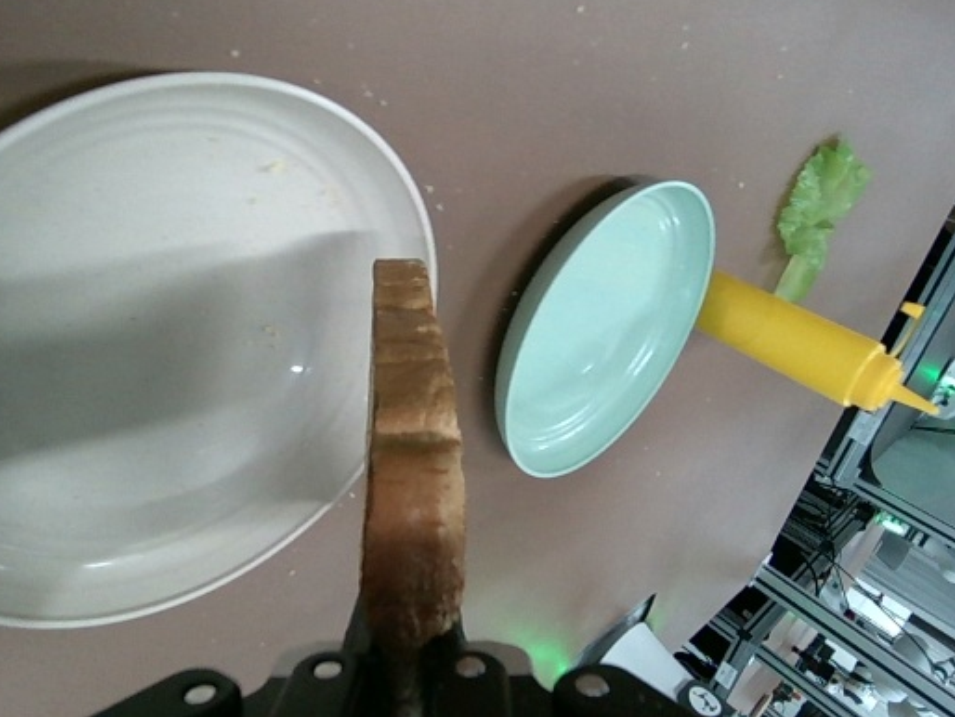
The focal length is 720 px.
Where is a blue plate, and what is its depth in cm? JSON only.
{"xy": [608, 309], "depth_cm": 47.2}
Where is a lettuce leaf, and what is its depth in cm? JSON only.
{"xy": [831, 182], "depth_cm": 65.1}
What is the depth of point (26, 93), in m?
0.191
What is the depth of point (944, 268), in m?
1.799
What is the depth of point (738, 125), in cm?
49.6
